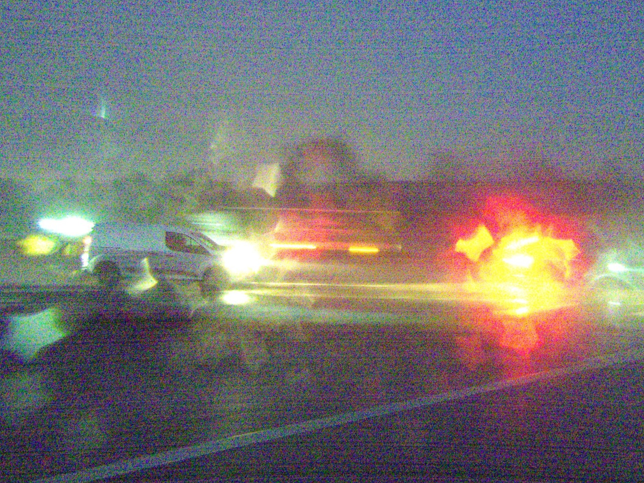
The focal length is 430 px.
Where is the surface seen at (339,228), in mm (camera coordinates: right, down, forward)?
(1526, -1047, 36096)

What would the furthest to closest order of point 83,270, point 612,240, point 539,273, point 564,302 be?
point 612,240 > point 539,273 > point 83,270 > point 564,302

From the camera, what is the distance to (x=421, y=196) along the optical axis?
217 feet

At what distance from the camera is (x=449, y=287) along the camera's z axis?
13461 mm

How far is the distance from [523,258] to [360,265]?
943 cm

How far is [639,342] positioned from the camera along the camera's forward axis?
19.7ft

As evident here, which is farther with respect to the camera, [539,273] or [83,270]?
[539,273]

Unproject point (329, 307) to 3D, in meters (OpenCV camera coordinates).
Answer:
(0.15, 1.12, 7.50)

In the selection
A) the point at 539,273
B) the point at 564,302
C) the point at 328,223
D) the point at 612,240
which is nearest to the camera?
the point at 564,302

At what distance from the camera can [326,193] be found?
7776cm

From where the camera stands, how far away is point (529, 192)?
60671 millimetres

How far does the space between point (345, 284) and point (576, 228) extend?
170 ft

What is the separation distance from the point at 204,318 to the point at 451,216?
180 feet

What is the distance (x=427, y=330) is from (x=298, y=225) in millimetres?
29591

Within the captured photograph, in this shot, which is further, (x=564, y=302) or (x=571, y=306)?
(x=564, y=302)

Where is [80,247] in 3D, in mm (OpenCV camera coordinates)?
(-6862, 168, 12656)

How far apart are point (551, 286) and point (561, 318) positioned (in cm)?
846

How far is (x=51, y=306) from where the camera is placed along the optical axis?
281 inches

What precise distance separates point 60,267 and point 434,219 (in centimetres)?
5313

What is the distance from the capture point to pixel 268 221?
36248 millimetres

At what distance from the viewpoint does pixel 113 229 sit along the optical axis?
1284 cm

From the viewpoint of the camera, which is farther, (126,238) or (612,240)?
(612,240)

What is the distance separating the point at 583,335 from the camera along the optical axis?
21.1ft
